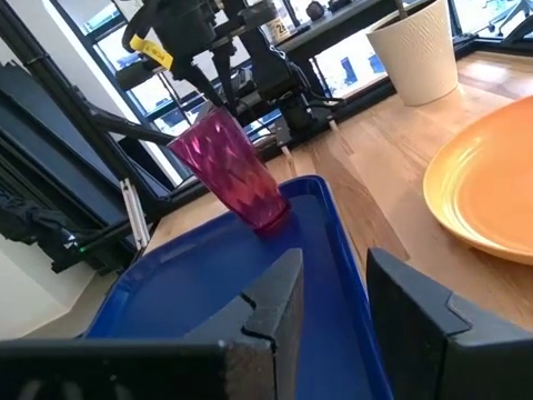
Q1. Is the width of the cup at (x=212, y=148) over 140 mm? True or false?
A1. false

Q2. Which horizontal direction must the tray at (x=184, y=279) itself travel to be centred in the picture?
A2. right

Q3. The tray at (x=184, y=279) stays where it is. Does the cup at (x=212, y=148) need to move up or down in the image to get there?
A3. down

